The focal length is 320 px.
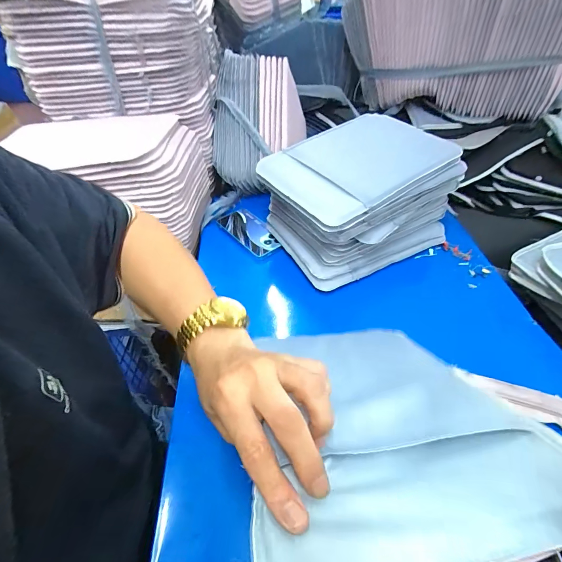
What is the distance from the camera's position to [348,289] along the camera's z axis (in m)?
0.56

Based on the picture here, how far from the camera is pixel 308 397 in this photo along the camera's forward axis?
0.642 feet

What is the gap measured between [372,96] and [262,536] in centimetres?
113.5

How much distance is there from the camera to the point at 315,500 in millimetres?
183

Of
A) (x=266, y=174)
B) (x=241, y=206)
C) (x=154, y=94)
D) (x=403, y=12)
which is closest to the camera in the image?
(x=266, y=174)

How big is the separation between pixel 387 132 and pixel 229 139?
36.8 cm

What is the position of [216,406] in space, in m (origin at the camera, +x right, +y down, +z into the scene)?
(-0.041, 0.082, 0.206)

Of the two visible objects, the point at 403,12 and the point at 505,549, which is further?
the point at 403,12

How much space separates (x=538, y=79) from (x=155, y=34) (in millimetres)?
856

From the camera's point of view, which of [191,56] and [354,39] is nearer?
[191,56]

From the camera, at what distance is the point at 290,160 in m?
0.58

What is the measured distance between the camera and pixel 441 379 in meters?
0.29

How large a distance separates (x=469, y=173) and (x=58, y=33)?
2.909 feet

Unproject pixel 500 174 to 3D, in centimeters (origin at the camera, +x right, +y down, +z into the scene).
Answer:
(55.0, -26.4, 76.5)

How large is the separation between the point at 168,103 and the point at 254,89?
8.22 inches

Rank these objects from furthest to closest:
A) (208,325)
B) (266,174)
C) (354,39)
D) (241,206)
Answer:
1. (354,39)
2. (241,206)
3. (266,174)
4. (208,325)

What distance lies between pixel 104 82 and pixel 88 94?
1.87 inches

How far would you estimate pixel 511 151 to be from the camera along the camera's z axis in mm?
771

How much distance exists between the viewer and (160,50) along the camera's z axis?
2.001 feet

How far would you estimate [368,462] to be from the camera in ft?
0.67

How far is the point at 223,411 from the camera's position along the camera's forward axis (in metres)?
0.20

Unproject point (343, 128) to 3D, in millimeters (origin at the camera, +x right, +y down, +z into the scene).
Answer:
(131, -310, 653)
